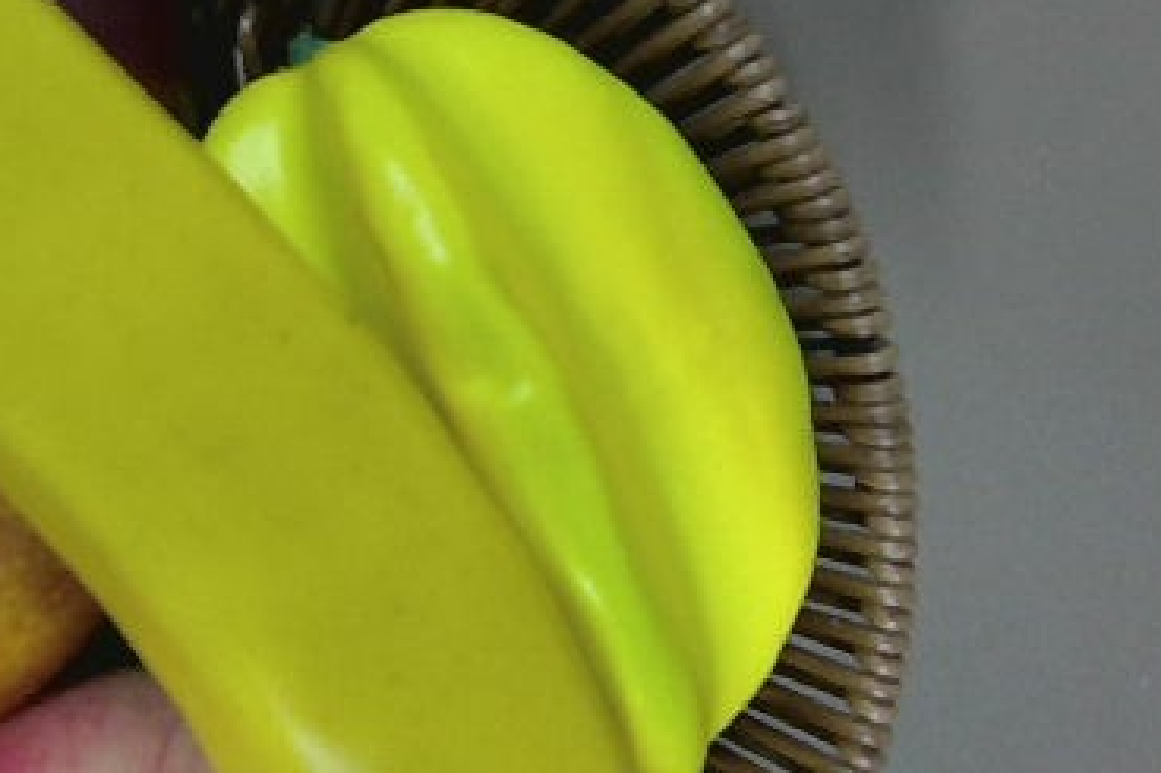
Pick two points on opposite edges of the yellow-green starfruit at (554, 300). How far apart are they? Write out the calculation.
True span ≈ 9.4 cm
Opposite edges: (367, 29), (788, 639)
Span in the image = √((788 − 367)² + (639 − 29)²) = 741 px
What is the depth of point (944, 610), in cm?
24.9
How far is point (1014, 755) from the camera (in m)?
0.25
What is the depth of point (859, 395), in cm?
19.3
